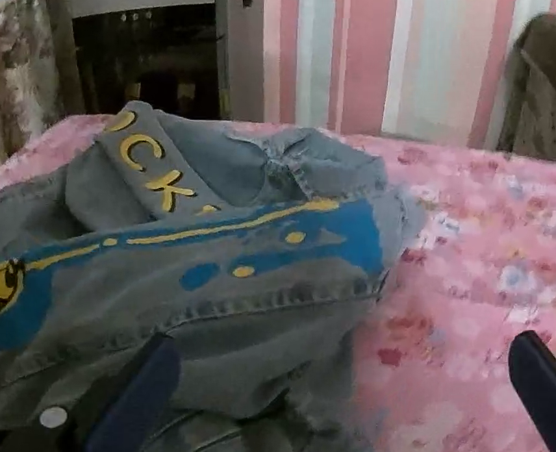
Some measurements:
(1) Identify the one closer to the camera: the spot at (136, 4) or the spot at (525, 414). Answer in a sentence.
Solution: Weighing the spot at (136, 4) against the spot at (525, 414) for camera distance, the nearer is the spot at (525, 414).
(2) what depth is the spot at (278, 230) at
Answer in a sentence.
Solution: In camera coordinates, the spot at (278, 230) has a depth of 27.7 cm.
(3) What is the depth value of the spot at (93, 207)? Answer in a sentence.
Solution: The spot at (93, 207) sits 35.6 cm from the camera.
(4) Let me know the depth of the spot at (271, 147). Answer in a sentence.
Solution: In camera coordinates, the spot at (271, 147) has a depth of 43.0 cm.
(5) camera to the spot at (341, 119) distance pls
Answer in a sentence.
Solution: From where the picture was taken, the spot at (341, 119) is about 105.9 cm away.
